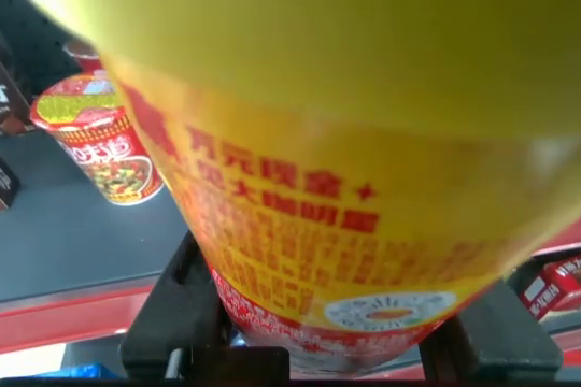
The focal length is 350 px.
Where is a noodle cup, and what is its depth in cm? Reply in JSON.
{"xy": [79, 112], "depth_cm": 27.5}
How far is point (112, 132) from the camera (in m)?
0.278
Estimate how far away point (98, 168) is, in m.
0.300
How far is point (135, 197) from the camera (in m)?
0.340
